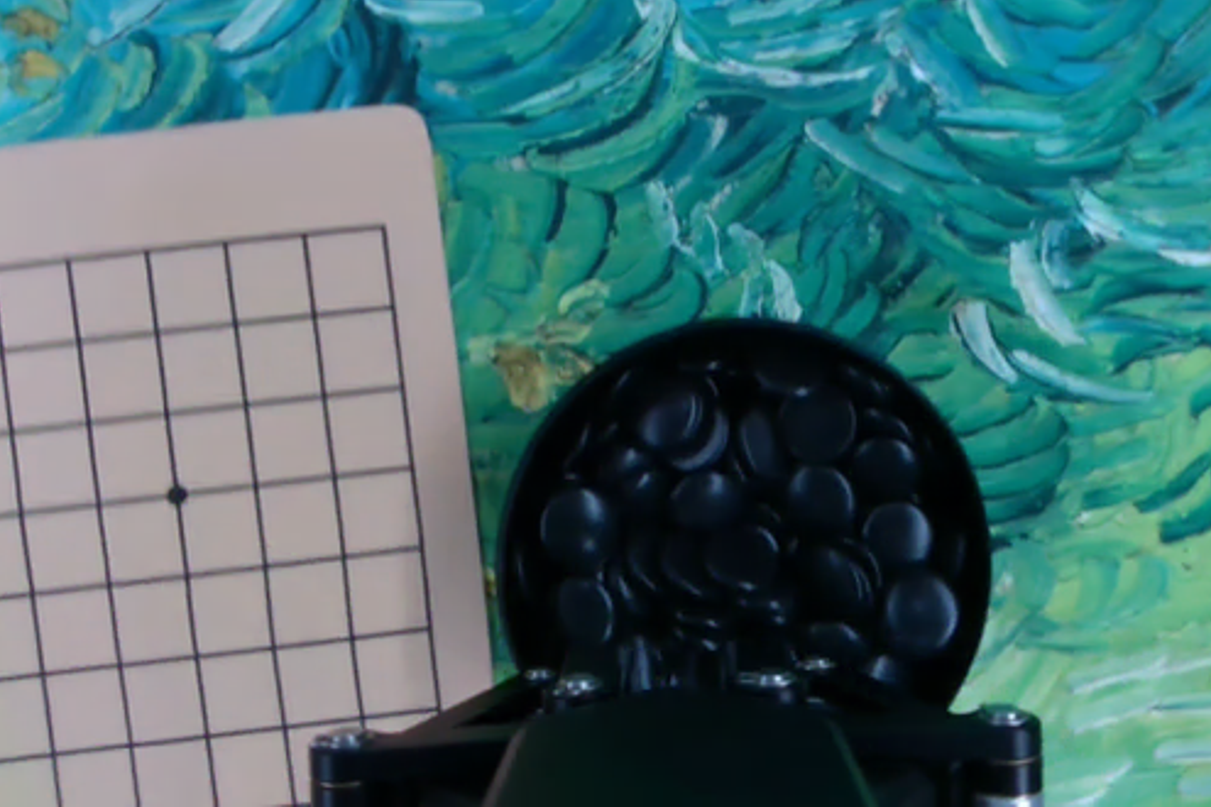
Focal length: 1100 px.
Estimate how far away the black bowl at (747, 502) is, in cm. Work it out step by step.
True span ≈ 12.5 cm
Opposite edges: (516, 481), (983, 525)
Span in the image = √((983 − 516)² + (525 − 481)²) = 469 px
Distance from the camera = focal length × true span / span in the image = 1100 × 12.5 / 469 = 29.3 cm
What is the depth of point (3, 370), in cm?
32.4
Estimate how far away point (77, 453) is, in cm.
32.5
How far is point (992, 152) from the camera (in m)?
0.335
